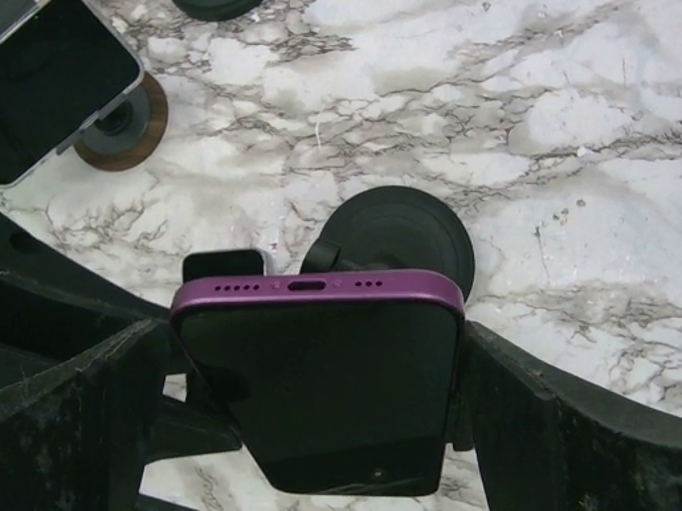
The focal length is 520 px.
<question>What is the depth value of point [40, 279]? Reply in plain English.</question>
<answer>Roughly 6 in.</answer>
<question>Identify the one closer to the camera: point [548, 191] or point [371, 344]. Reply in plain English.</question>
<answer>Pretty sure it's point [371, 344].</answer>
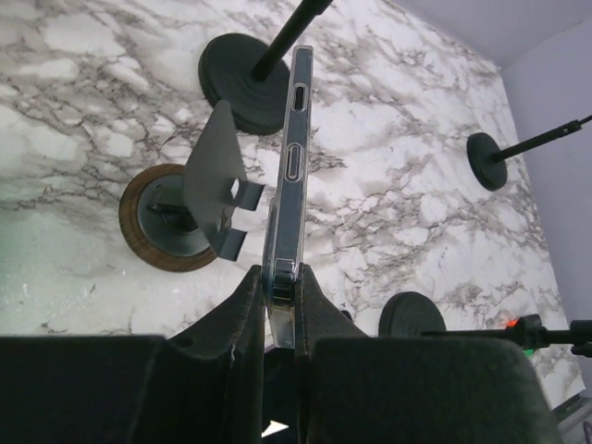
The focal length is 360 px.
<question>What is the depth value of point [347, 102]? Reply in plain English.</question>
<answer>Roughly 19 in.</answer>
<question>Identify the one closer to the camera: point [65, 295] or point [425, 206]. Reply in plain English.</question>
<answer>Pretty sure it's point [65, 295].</answer>
